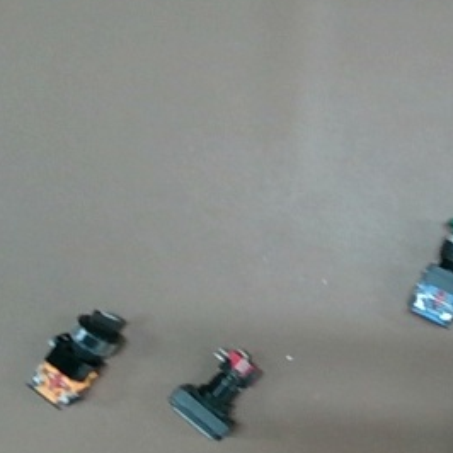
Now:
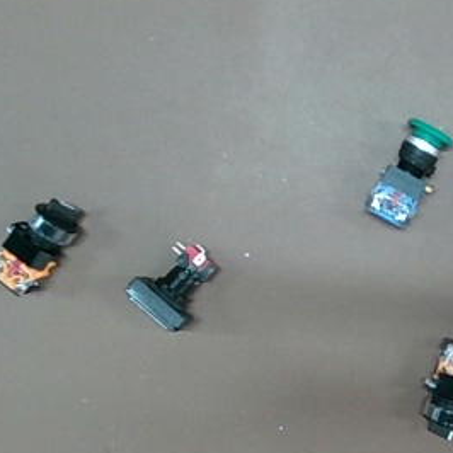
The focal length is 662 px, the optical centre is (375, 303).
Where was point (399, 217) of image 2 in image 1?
[444, 316]
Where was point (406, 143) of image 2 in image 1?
[447, 243]
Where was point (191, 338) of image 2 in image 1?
[234, 444]
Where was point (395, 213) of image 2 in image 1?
[440, 313]
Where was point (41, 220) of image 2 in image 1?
[84, 332]
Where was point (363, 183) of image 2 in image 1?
[405, 282]
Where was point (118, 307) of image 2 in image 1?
[160, 416]
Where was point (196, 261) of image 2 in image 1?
[239, 367]
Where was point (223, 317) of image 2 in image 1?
[267, 422]
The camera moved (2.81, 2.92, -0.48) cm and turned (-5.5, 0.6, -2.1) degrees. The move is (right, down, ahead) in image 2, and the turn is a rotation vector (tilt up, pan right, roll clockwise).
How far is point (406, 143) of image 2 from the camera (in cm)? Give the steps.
Same point in image 1: (447, 243)
Lens distortion: small
Without the rotation = (447, 243) rotated by (5.5, -0.6, 2.1) degrees = (444, 181)
Parallax in x = 444 - 406 = 38 px
Pixels from centre = 444 - 375 = 69 px
Depth = (focal length · move right - pixels from centre · move ahead) / parallax = (662 · 2.81 - 69 · (-0.48)) / 38 = (1860.22 - (-33.12)) / 38 = 1893.34 / 38 = 49.8 cm
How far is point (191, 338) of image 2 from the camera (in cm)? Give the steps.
Same point in image 1: (234, 444)
Lens distortion: small
Without the rotation = (234, 444) rotated by (5.5, -0.6, 2.1) degrees = (225, 374)
Parallax in y = 374 - 338 = 36 px
Pixels from centre = 374 - 303 = 71 px
Depth = (focal length · move down - pixels from centre · move ahead) / parallax = (662 · 2.92 - 71 · (-0.48)) / 36 = (1933.04 - (-34.08)) / 36 = 1967.12 / 36 = 54.6 cm
